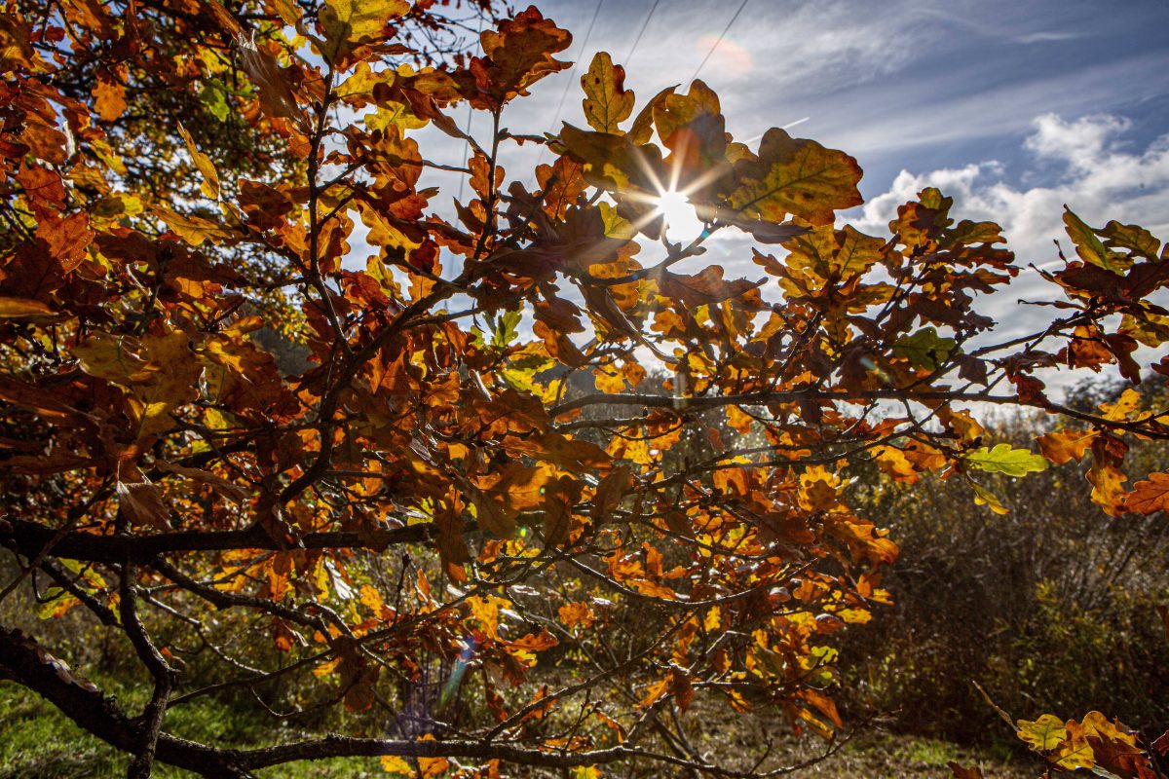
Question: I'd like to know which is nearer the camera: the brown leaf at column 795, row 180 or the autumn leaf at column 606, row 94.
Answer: the brown leaf

